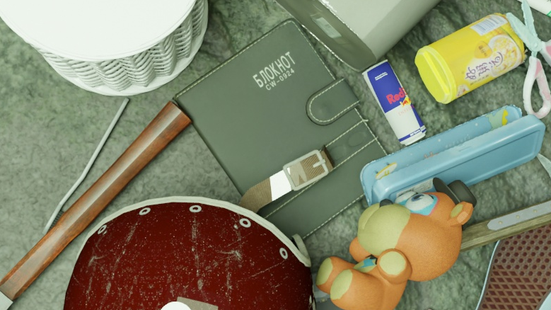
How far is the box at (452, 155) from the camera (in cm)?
71.3
